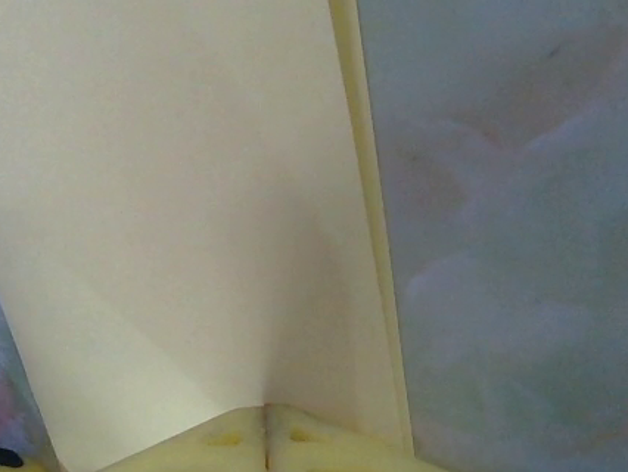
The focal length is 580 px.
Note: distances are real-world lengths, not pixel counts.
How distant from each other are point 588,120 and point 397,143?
0.066 feet

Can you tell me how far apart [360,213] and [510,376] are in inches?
1.03

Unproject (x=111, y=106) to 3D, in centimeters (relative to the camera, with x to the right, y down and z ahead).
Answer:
(-3.4, -2.2, 9.3)

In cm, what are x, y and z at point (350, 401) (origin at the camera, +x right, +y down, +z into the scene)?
(0.5, 2.4, 8.5)

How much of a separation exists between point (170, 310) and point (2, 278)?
2.31 inches

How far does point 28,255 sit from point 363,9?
94 millimetres

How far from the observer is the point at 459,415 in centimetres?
7.6

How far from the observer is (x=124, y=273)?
0.105 m

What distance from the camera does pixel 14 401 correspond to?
15.0 centimetres

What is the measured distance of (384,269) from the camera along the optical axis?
75 mm

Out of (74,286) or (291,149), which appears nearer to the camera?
(291,149)

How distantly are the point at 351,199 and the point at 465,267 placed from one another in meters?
0.016

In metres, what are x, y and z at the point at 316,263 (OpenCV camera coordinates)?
(0.000, 0.004, 0.081)

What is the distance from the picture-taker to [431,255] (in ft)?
0.233

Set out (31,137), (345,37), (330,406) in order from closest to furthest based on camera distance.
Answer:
(345,37) → (330,406) → (31,137)

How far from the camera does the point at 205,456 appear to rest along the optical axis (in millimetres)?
74

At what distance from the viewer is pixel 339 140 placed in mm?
72

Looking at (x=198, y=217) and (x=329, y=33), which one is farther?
(x=198, y=217)

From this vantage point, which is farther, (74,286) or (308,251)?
(74,286)

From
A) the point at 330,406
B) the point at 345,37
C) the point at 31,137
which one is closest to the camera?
the point at 345,37

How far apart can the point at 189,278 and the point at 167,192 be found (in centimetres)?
1.5

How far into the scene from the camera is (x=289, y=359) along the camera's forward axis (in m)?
0.089

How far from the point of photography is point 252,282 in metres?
0.088
